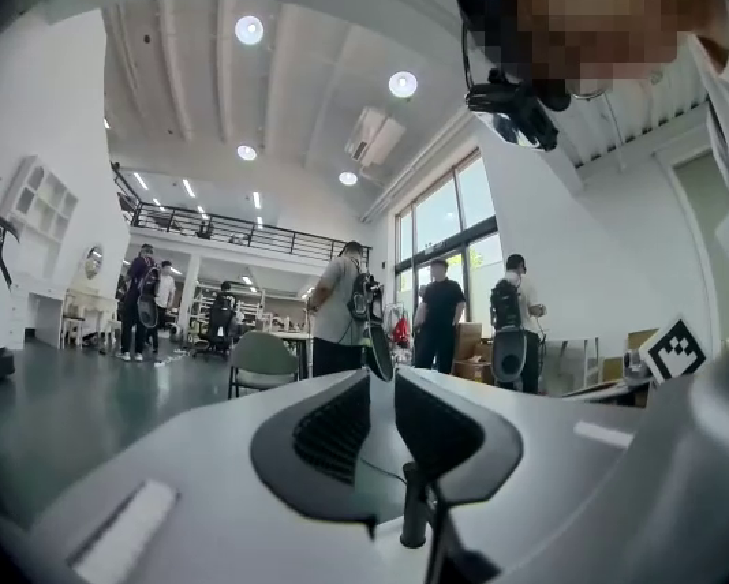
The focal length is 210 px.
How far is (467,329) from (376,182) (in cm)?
508.9

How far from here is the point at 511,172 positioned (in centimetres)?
245.1

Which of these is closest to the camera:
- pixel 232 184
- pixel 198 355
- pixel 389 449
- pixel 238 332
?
pixel 389 449

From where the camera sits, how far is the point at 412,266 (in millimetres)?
5213

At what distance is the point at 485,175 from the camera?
3342 millimetres

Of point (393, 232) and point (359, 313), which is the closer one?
point (359, 313)

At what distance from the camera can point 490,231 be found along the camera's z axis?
319.3 centimetres

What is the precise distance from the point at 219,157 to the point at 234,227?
99.00 inches

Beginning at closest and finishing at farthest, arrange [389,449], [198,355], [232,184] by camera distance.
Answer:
[389,449] < [198,355] < [232,184]

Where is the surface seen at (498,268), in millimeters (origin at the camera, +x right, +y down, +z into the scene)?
(2285, -375, 3073)

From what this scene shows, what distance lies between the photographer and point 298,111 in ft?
14.017

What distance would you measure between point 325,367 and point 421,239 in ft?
14.639

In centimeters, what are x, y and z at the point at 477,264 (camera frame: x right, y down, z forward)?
(211.4, -50.3, 351.4)

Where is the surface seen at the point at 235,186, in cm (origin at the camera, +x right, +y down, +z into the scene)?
(-427.4, -333.9, 566.5)

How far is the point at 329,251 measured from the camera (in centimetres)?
670.9

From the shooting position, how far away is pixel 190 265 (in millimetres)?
4666

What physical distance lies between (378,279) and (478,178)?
13.211 ft

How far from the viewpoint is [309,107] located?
13.642ft

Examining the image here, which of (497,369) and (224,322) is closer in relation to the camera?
(497,369)

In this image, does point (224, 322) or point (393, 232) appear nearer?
point (224, 322)

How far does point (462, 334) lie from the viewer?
2.546 metres

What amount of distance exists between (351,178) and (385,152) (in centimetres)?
124.1

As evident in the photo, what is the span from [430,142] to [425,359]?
456.5 centimetres
